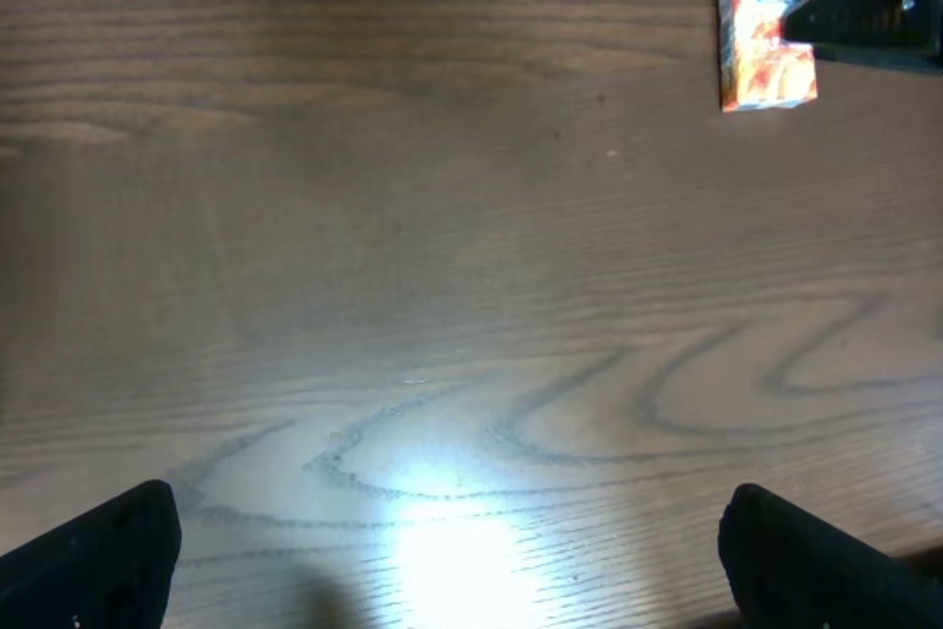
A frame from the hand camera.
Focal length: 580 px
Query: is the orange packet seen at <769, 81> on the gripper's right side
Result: Yep.
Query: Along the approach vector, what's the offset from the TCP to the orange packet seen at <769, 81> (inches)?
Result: About 12.6in, forward only.
